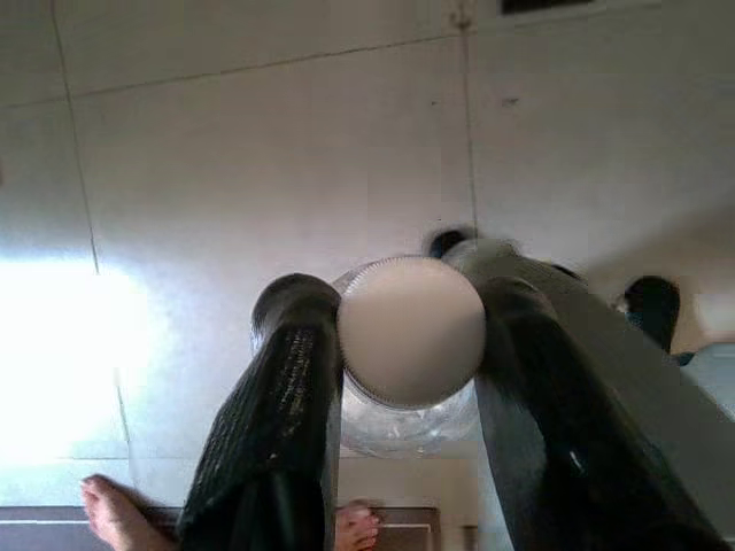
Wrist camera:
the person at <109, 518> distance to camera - 765 millimeters
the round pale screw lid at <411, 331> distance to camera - 86 millimeters
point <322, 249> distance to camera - 652 millimeters
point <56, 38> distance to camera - 655 millimeters
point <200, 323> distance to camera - 701 millimeters
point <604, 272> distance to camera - 603 millimeters
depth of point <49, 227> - 716 millimeters
